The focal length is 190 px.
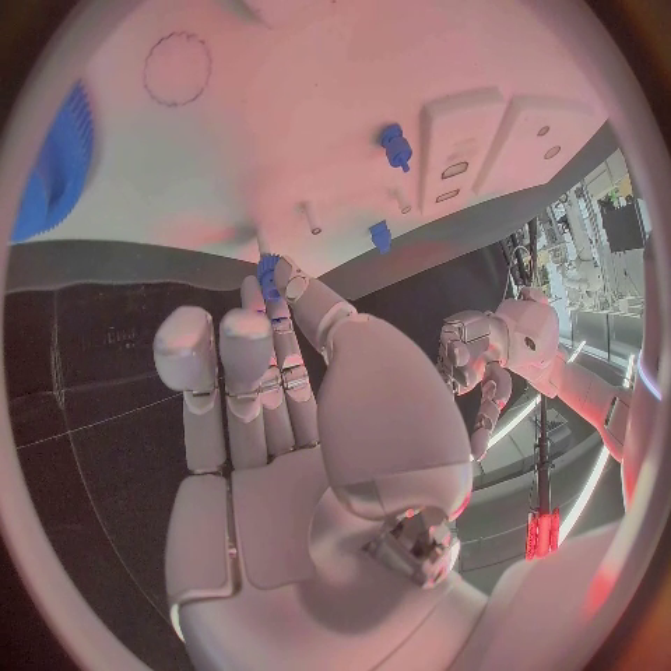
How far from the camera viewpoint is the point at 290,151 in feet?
0.25

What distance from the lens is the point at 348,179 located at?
0.11m

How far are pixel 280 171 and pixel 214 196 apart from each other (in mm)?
38

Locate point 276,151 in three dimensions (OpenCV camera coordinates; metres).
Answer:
(-0.026, -0.073, 0.074)

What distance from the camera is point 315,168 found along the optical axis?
0.09 metres

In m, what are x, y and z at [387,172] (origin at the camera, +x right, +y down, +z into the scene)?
(0.042, -0.093, 0.112)

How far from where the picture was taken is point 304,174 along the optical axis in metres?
0.10

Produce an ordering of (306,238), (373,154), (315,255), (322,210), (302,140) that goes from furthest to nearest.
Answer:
1. (315,255)
2. (306,238)
3. (322,210)
4. (373,154)
5. (302,140)

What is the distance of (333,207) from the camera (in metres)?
0.14

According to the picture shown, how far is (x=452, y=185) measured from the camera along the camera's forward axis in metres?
0.12

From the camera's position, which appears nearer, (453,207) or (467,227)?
(453,207)

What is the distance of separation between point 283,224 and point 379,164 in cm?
7.9

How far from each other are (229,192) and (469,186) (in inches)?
7.99

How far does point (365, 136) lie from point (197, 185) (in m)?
0.09

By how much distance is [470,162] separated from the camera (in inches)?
3.87

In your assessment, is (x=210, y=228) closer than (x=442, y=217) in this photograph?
Yes

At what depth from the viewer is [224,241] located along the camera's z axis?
0.12m

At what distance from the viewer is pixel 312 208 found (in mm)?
122

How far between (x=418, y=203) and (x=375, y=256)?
134 mm

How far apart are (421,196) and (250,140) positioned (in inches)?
5.84

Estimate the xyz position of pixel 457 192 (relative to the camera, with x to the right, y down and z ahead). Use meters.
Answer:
(0.123, -0.110, 0.135)

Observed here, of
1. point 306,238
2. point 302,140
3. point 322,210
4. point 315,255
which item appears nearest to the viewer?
point 302,140
